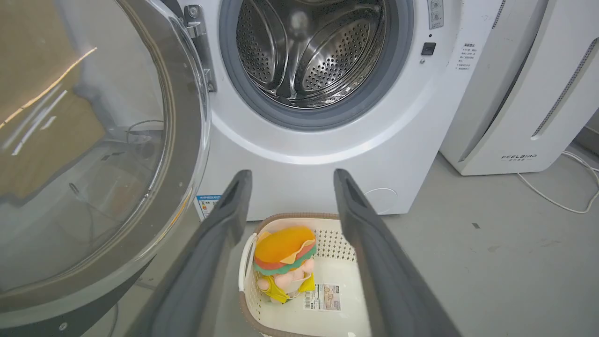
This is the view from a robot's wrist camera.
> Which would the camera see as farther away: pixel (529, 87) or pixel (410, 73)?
pixel (529, 87)
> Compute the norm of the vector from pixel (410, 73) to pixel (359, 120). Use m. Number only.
0.133
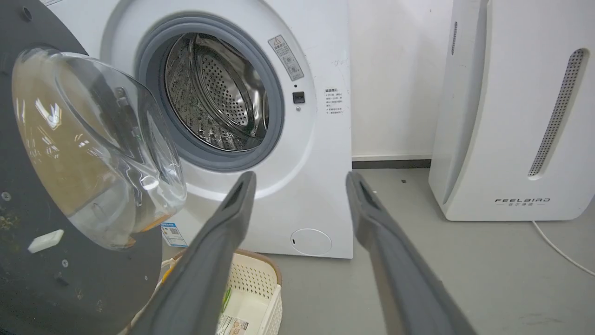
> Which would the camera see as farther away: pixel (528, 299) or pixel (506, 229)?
pixel (506, 229)
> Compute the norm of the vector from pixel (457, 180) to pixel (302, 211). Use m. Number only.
0.465
